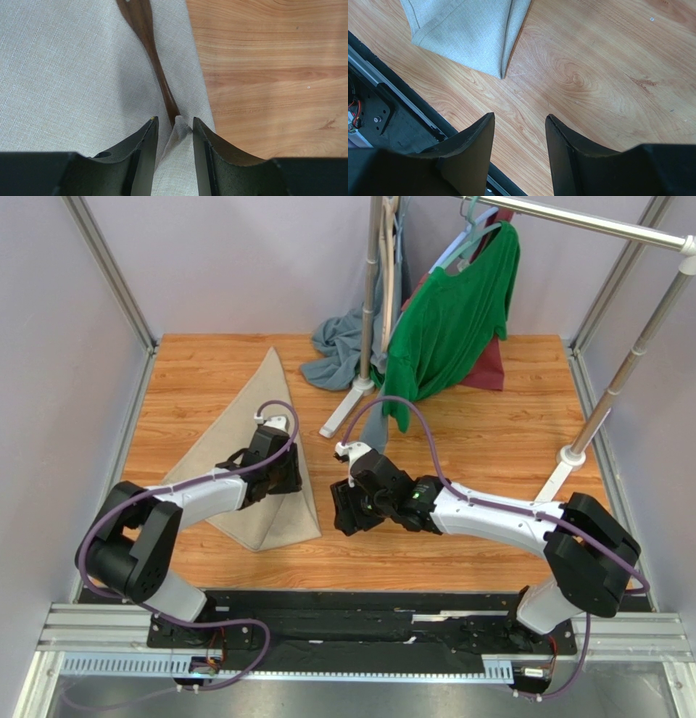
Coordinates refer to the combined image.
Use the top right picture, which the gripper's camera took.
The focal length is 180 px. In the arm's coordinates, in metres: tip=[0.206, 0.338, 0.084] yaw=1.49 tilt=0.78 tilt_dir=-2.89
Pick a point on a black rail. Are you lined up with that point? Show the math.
Black rail: at (409, 86)
Spot straight below the gripper: (537, 102)
Error right in the picture ≈ -0.207 m
Error up in the picture ≈ 0.016 m
Picture right, in the arm's axes = (cos(yaw), sin(yaw)) = (cos(1.49), sin(1.49)) = (0.081, 0.997)
Picture up, in the arm's axes = (-sin(yaw), cos(yaw)) = (-0.997, 0.081)
Move = error right × picture right + error up × picture up = -0.207 × (0.081, 0.997) + 0.016 × (-0.997, 0.081) = (-0.033, -0.205) m
New position = tip + move = (0.206, 0.338) + (-0.033, -0.205) = (0.173, 0.133) m
Length of the move = √((-0.033)² + (-0.205)²) = 0.208 m
Lined up (within 0.02 m)? 0.208 ≥ 0.02, so no
